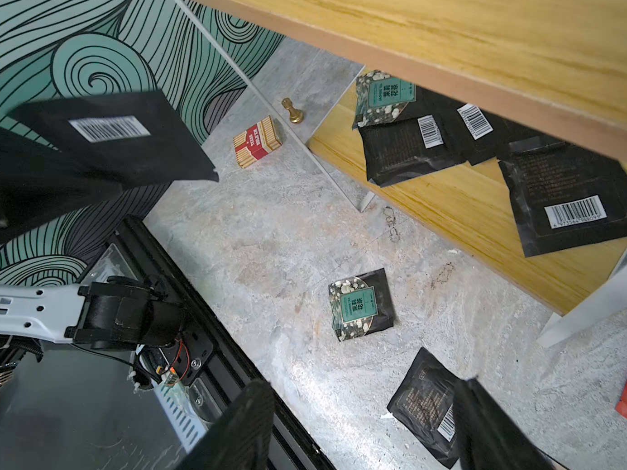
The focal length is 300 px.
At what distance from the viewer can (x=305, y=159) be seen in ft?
1.788

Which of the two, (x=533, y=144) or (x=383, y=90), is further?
(x=383, y=90)

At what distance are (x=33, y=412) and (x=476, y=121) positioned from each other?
0.853 m

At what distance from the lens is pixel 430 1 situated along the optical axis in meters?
0.095

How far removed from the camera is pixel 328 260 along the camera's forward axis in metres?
0.462

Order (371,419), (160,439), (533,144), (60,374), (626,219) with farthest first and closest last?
(60,374), (160,439), (371,419), (533,144), (626,219)

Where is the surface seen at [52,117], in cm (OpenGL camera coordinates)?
(-14.8, 6.4, -19.7)

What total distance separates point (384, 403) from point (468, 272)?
182 millimetres

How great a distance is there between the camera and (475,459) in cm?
8.2

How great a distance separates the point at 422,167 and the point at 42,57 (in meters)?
0.606

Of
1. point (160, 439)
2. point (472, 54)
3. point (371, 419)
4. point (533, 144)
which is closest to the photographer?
point (472, 54)

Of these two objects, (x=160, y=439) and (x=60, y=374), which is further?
(x=60, y=374)

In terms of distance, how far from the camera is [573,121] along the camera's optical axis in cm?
6.7

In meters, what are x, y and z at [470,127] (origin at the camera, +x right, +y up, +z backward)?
(0.136, 0.086, -0.243)

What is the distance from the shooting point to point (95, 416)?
57.4 cm

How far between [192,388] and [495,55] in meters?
0.547

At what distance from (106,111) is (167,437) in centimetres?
46.6

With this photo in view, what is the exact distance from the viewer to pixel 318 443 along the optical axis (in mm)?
391

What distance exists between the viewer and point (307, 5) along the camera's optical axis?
12.4 centimetres

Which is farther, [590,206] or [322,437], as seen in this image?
[322,437]

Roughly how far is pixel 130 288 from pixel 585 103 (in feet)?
1.679

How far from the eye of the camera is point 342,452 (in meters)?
0.375

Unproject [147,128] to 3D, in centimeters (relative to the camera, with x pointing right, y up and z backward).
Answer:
(-10.1, 6.3, -20.4)
